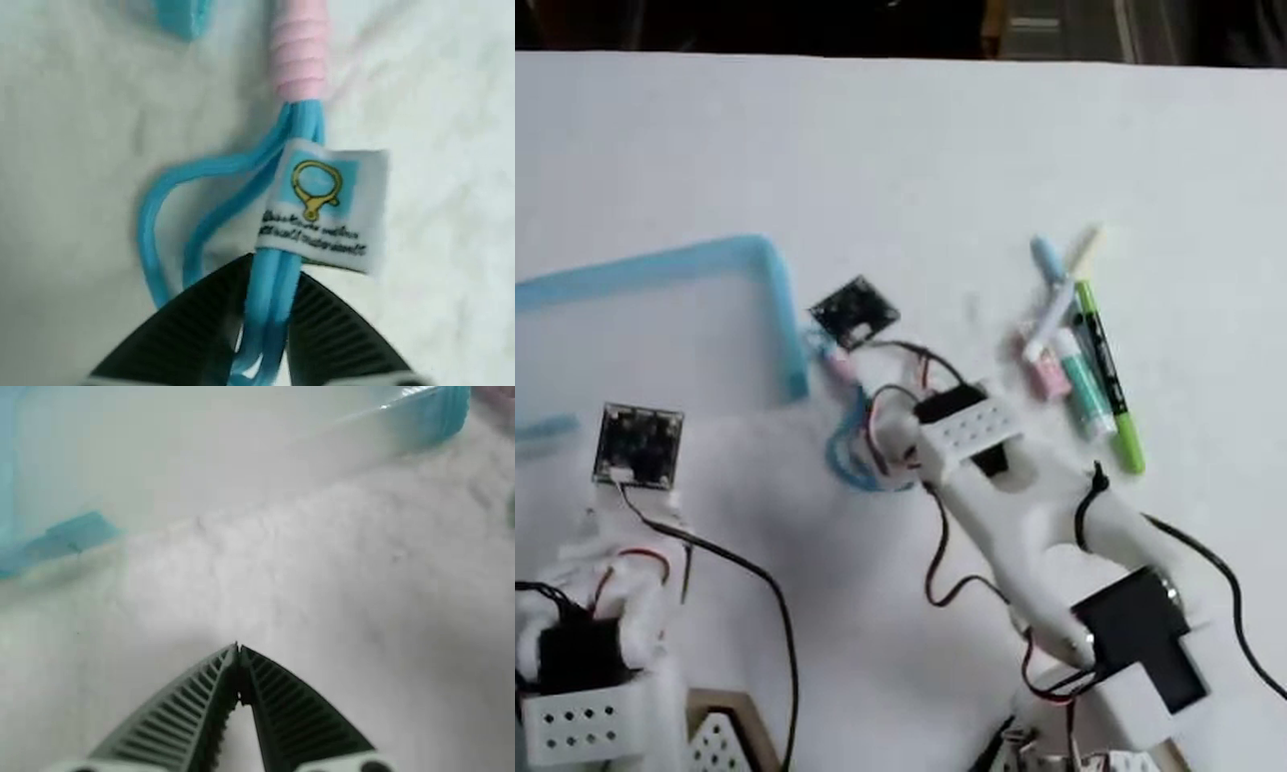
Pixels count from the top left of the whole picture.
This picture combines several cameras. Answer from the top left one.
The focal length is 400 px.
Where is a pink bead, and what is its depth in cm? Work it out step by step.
Position in the image: (300, 54)
Edge pixels: (271, 51), (328, 51)
Size in pixels = 328 − 271 = 57 px
Real size ≈ 1.7 cm
Distance = focal length × real size ÷ size in pixels = 400 × 1.7 ÷ 57 = 11.9 cm
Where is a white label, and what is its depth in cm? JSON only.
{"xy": [324, 209], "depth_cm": 11.3}
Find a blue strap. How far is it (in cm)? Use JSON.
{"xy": [196, 169], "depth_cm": 13.1}
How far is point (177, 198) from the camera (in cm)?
13.7
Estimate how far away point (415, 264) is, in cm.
13.8
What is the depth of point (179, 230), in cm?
13.9
